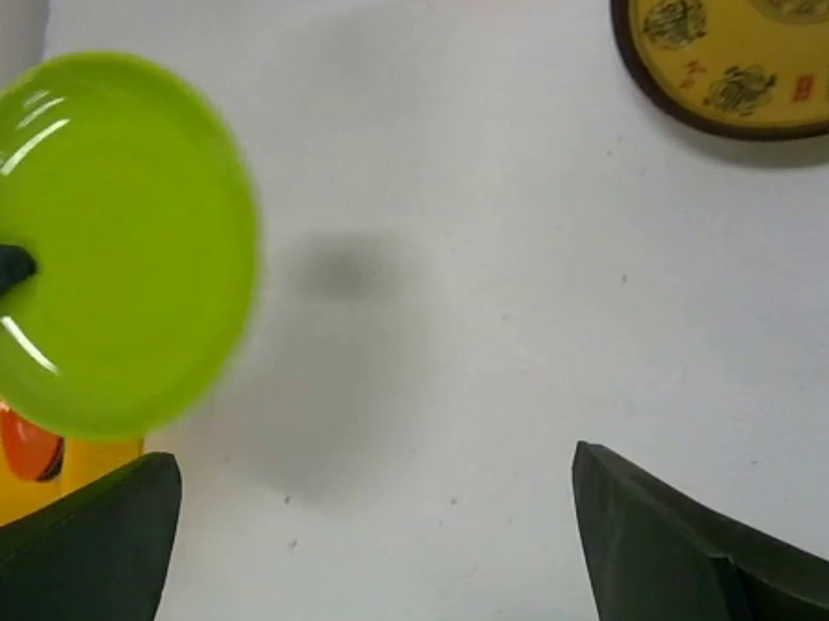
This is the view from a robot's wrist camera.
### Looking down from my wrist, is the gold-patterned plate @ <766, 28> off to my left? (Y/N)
N

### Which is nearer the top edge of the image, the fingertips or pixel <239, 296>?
pixel <239, 296>

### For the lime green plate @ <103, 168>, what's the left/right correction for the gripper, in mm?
left: 116 millimeters

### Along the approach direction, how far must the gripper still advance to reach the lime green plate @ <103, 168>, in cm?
approximately 17.5 centimeters

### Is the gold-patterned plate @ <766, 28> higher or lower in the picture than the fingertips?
higher

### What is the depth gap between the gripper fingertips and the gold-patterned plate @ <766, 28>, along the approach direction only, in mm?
approximately 177 millimeters

